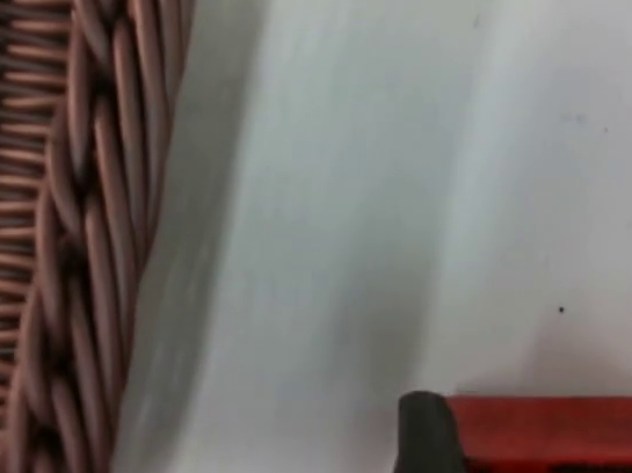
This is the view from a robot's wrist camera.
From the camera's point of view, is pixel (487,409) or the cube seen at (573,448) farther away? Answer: It's pixel (487,409).
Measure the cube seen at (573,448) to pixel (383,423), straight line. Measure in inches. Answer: Just about 2.0 inches.
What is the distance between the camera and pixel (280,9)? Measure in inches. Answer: 6.4 inches or so.
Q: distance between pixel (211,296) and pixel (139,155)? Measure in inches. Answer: I'd say 2.5 inches.
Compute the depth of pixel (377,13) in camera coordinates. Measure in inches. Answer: Approximately 6.3 inches.
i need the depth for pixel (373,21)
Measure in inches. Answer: 6.3 inches, roughly.
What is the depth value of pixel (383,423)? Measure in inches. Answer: Roughly 6.1 inches.
